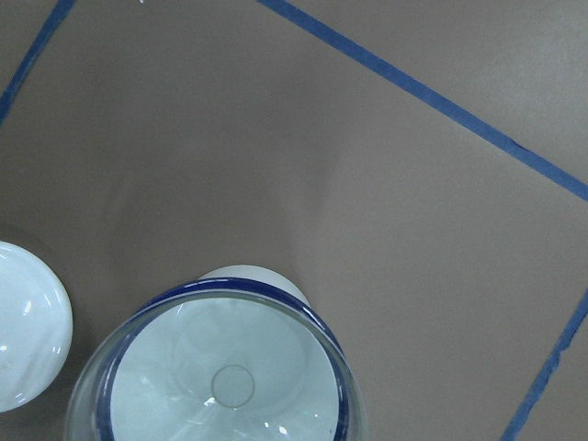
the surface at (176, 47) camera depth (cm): 29.0
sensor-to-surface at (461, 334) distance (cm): 30.7
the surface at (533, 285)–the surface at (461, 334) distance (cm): 6.1
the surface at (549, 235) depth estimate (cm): 30.9
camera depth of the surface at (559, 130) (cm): 30.8
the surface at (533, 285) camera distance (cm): 31.0
